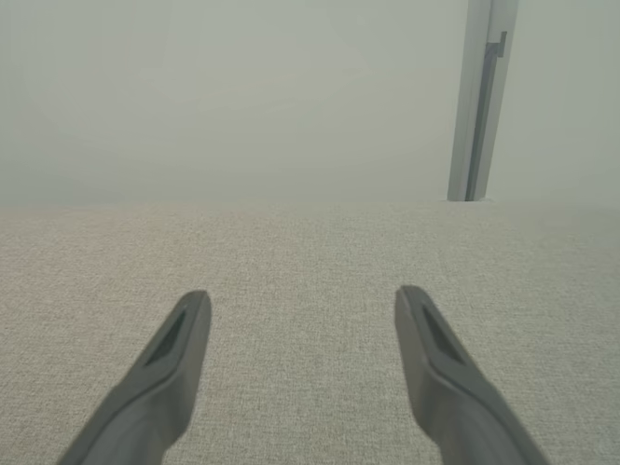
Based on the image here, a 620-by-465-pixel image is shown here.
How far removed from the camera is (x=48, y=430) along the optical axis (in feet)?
0.77

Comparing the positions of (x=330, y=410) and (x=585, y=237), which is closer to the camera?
(x=330, y=410)

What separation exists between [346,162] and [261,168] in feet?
0.50

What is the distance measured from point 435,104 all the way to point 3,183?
2.707 feet

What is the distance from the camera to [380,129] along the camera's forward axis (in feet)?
2.56

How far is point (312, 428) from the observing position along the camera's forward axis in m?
0.23

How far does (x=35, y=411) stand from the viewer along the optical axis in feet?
0.81

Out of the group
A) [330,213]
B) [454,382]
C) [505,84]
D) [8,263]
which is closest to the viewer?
[454,382]

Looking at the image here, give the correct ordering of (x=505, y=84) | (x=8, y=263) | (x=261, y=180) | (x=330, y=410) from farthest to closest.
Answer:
(x=261, y=180) → (x=505, y=84) → (x=8, y=263) → (x=330, y=410)

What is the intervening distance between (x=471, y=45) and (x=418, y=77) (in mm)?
88

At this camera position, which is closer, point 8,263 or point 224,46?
point 8,263

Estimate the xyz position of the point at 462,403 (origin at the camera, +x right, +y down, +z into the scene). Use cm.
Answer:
(2.5, 2.9, 7.5)

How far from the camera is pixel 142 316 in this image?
31.6cm

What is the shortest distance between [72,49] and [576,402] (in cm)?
84.4

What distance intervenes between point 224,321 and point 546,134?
672 millimetres

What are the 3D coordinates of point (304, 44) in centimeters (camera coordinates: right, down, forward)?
(-1.0, -29.1, 73.3)

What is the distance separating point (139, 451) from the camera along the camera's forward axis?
2.62 inches

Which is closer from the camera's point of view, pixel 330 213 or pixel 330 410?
pixel 330 410

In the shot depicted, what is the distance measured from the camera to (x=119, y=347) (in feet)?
0.95

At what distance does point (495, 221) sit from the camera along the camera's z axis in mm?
459

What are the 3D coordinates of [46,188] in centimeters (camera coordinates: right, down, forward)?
(-51.9, -8.5, 89.0)

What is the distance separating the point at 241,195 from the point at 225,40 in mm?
261

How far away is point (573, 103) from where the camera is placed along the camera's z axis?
2.428ft
